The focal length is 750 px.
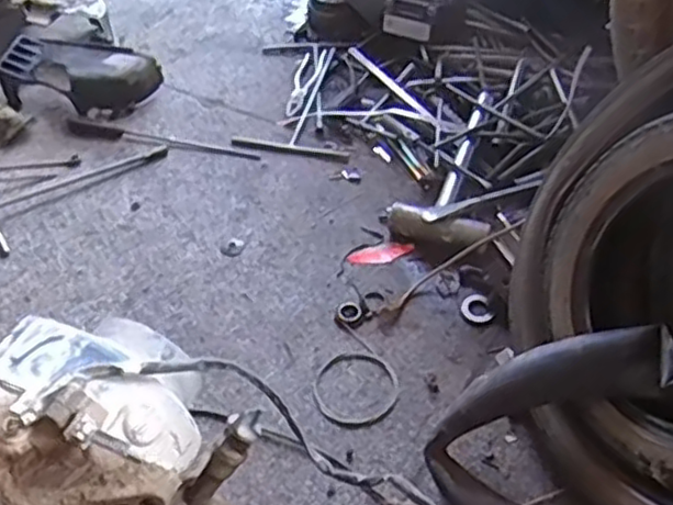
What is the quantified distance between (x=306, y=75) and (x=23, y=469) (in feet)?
3.35

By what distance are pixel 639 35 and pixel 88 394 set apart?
29.58 inches

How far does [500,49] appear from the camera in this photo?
1.40 m

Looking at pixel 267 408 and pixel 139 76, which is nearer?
pixel 267 408

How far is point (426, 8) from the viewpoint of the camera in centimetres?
136.8

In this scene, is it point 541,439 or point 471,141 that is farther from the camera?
point 471,141

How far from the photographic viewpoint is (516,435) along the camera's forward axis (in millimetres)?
869

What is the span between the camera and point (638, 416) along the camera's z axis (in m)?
0.75

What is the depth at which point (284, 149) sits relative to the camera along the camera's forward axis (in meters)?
1.26

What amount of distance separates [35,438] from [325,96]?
947 mm

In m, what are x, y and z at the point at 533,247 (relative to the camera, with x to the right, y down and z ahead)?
(0.241, -0.006, 0.898)

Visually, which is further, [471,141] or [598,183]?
[471,141]

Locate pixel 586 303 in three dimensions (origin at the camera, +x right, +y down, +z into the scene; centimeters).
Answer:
(28.2, 5.7, 82.0)

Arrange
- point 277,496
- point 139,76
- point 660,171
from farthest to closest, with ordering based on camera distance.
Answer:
point 139,76
point 277,496
point 660,171

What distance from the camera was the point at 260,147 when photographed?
1267mm

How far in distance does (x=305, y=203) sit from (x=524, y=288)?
398mm

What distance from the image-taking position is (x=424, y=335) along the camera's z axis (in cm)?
97.7

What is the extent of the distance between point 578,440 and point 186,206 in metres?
0.68

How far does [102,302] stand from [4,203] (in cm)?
27.3

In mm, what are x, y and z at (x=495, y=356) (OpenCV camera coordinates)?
(203, 132, 937)

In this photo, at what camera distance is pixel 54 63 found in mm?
1314

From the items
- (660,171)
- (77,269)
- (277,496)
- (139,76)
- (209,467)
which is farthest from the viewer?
(139,76)

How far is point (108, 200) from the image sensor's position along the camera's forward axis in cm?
117.6
